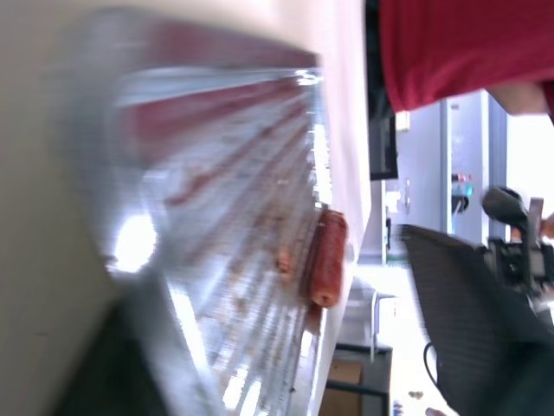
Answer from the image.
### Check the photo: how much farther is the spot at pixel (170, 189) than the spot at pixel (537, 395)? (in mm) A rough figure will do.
31

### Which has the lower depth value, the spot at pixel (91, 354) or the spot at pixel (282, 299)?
spot at pixel (91, 354)

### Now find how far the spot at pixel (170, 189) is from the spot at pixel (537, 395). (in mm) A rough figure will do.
92

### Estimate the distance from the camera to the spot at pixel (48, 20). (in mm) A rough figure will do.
62

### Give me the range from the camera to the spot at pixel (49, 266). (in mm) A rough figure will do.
62

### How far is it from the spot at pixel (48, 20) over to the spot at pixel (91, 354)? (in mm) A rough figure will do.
65

